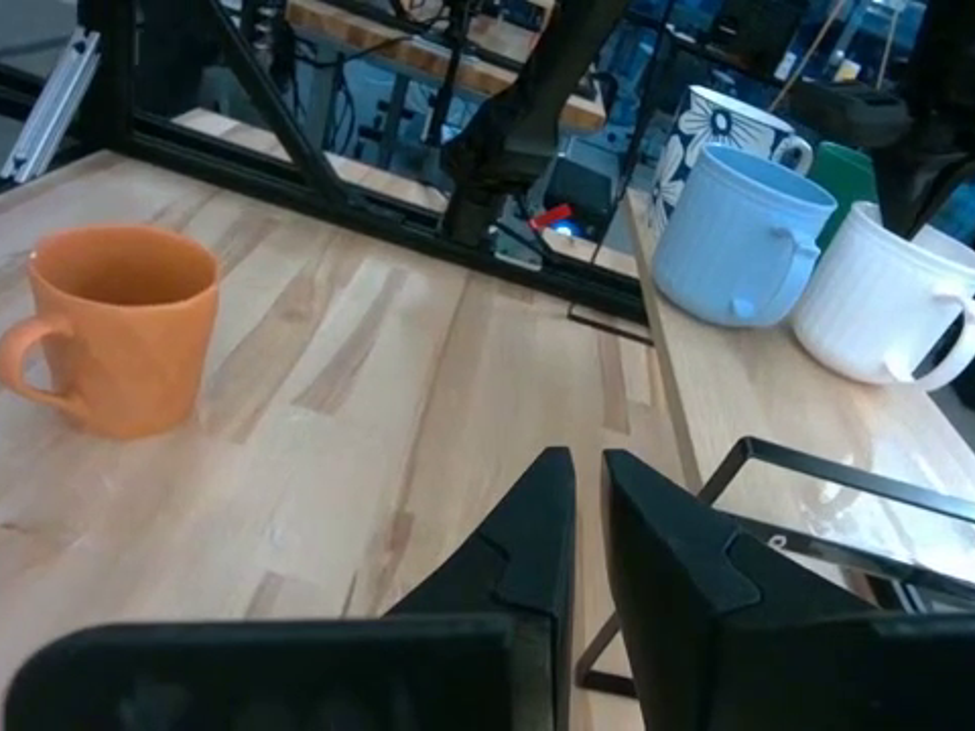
| the faceted orange mug len | 0.115m |
| the dark green cup located at (841, 173) vs the faceted orange mug nearer | The faceted orange mug |
| the dark green cup located at (841, 173) distance from the handle located at (35, 327) | 0.497m |
| farther from lens, the handle located at (35, 327) or the white cup located at (892, 287) | The white cup |
